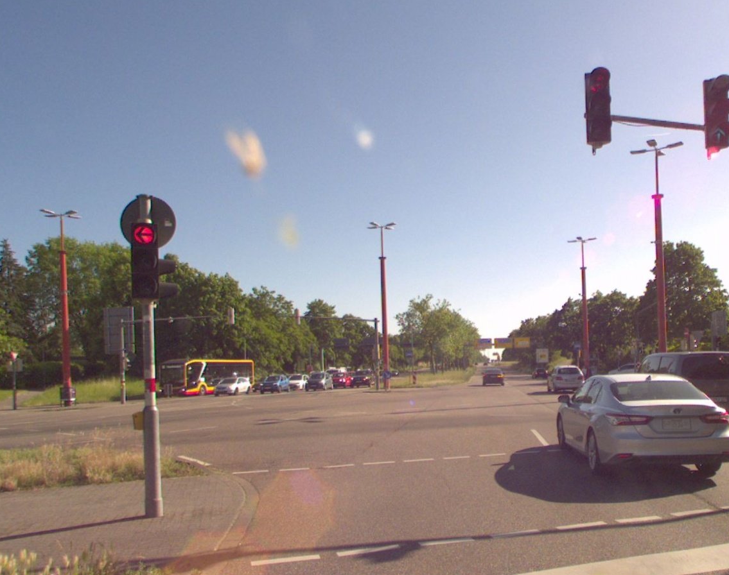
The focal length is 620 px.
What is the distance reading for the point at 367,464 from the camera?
10.2 meters

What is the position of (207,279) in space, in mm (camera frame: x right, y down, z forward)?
(-15605, -481, 68412)

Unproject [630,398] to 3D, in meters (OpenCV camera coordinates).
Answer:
(3.54, 1.44, 7.70)

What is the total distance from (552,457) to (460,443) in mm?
2598

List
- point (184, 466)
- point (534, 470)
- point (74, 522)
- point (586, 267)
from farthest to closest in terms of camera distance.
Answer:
point (586, 267) > point (184, 466) > point (534, 470) > point (74, 522)

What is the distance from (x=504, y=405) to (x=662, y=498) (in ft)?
58.8

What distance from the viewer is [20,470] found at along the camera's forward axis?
9.89 metres

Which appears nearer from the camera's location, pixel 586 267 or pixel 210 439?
pixel 210 439

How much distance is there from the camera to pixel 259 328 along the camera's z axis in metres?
80.0

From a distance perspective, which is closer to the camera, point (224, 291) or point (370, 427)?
point (370, 427)

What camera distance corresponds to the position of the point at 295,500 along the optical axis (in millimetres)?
7536

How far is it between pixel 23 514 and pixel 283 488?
2.92m

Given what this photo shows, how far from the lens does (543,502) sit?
6.66 m

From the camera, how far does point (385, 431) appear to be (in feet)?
50.4

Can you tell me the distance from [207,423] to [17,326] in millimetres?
77488

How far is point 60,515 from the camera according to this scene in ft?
24.1

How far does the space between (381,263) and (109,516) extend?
139 ft

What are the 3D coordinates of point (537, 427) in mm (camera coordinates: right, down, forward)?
(4409, 3479, 14932)

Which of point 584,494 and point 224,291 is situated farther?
point 224,291

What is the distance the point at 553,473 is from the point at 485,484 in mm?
1194

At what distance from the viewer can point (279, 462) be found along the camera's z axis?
11.0 metres

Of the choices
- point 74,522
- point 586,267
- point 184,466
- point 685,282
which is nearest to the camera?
point 74,522

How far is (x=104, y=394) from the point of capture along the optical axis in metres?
55.3
